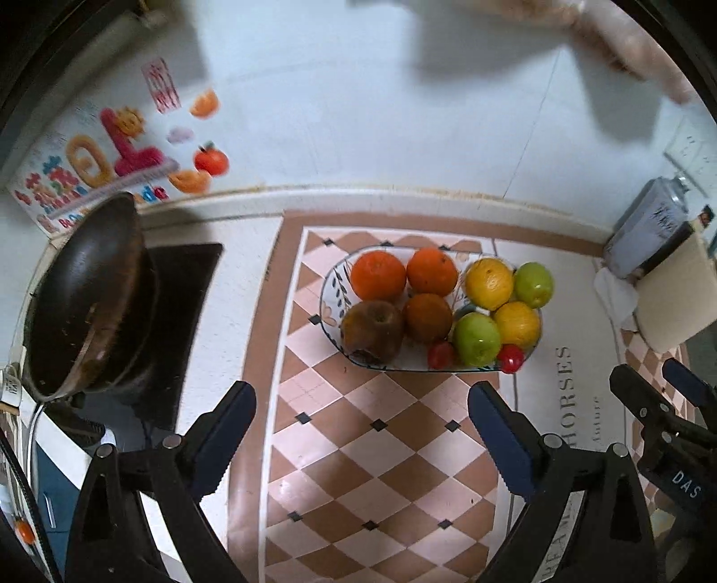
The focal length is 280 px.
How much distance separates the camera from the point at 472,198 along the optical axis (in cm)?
36.9

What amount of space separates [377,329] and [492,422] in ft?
0.572

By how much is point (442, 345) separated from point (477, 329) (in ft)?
0.134

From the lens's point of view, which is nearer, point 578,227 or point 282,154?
point 282,154

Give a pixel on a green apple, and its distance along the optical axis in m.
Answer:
[476, 339], 0.258 m

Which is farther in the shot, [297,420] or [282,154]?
[282,154]

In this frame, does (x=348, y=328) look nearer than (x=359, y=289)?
Yes

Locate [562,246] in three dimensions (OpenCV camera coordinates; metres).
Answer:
(0.356, -0.102, 0.384)

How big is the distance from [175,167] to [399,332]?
0.419 meters

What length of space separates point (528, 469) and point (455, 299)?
0.289m

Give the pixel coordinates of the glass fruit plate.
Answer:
(330,287)

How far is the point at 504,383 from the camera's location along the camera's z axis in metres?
0.294

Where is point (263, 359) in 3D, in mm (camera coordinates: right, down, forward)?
(-118, 67, 315)

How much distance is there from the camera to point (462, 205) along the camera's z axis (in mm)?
378

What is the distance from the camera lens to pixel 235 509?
0.762 feet

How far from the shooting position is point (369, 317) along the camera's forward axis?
263 mm

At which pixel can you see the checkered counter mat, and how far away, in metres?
[372,449], 0.269 metres

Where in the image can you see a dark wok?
[85,296]

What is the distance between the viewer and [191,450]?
0.065 meters

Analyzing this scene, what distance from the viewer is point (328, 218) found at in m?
0.409

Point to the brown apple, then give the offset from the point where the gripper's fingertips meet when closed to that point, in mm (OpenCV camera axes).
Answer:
(372, 331), offset (11, -10, 128)

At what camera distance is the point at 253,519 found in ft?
0.748
